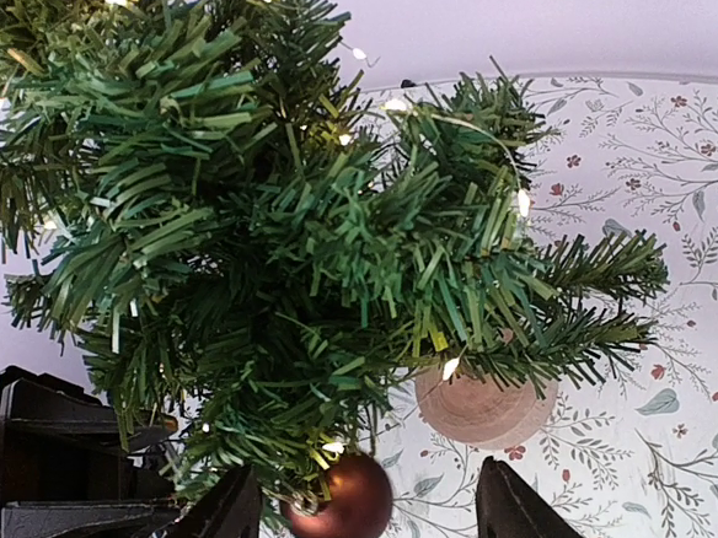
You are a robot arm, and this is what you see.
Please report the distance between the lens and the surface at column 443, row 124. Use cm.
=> It's 11.0 cm away.
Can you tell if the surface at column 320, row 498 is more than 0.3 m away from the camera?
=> no
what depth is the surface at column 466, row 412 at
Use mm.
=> 293 mm, roughly.
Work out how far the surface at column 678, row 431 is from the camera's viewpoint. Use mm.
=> Close to 224 mm.
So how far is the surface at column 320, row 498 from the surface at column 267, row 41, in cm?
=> I'd say 15.1 cm.
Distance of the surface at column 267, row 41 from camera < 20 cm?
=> yes
